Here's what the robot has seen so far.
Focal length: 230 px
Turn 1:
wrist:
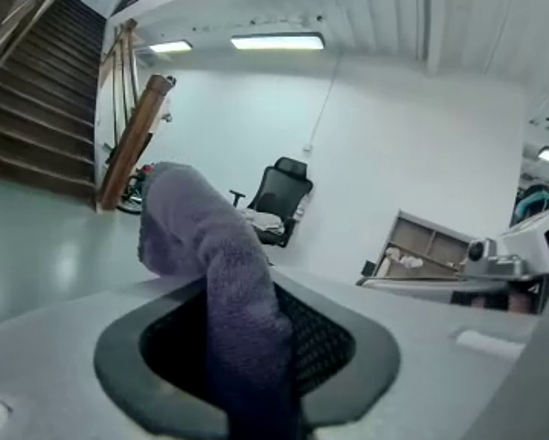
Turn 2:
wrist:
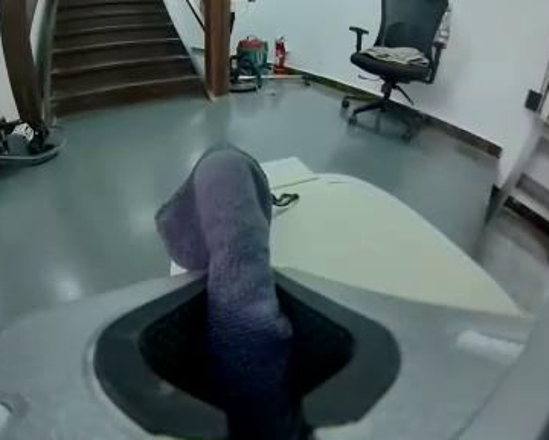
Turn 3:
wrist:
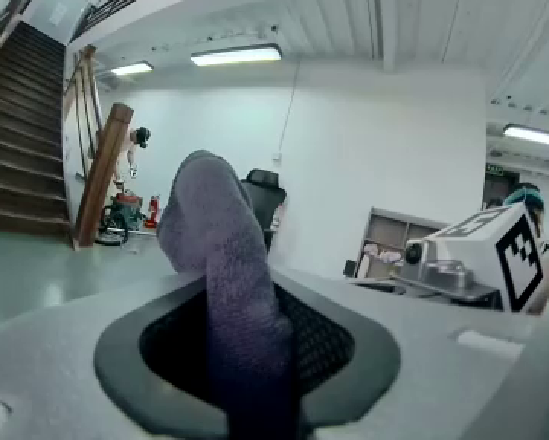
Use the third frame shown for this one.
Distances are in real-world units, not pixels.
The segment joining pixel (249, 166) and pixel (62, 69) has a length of 3.88 metres.
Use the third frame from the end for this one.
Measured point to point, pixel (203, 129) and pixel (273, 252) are 1.96 metres apart.
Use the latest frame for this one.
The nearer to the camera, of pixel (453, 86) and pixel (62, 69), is pixel (453, 86).
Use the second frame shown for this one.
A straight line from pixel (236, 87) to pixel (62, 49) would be 1.57 metres long.
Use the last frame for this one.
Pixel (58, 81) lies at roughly 2.23 metres from the camera.
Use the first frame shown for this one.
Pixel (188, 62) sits 3.37 metres from the camera.
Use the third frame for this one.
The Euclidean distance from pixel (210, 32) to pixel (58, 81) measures 2.65 metres.
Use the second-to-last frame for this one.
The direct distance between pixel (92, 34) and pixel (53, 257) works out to 2.04 metres.
